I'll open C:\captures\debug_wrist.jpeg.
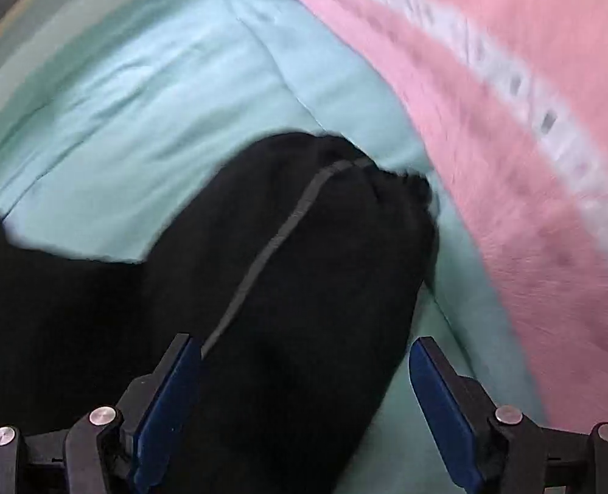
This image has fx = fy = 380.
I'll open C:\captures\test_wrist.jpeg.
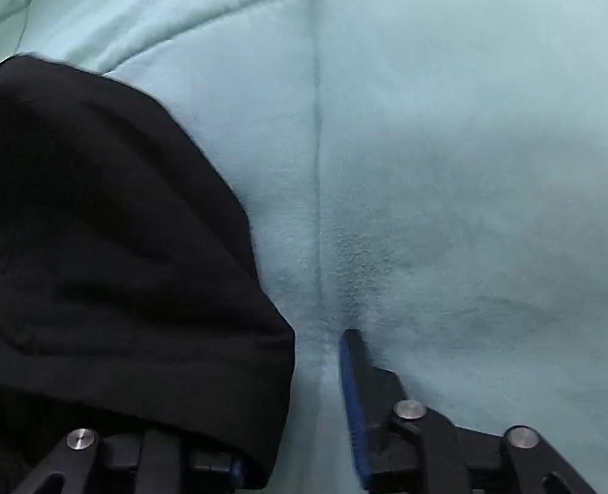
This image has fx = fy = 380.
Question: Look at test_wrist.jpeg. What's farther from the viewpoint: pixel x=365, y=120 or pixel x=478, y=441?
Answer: Pixel x=365, y=120 is more distant.

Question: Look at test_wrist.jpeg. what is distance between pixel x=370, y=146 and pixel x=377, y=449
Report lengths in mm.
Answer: My estimate is 89 millimetres.

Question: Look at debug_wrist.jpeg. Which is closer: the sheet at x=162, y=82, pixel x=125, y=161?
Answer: Pixel x=125, y=161 is the nearer one.

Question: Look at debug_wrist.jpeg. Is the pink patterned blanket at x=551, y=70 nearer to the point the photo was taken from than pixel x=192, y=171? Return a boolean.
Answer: True

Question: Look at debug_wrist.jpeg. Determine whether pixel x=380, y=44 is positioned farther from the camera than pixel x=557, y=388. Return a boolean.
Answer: True

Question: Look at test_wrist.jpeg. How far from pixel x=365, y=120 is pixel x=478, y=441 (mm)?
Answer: Estimated: 101 millimetres.

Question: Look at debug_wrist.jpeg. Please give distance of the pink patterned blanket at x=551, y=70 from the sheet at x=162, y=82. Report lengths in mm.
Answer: I'd say 338 millimetres.

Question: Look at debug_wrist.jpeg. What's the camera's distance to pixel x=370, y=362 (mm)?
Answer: Around 121 millimetres.

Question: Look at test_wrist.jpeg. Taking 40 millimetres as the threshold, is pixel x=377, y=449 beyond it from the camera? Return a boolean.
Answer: True

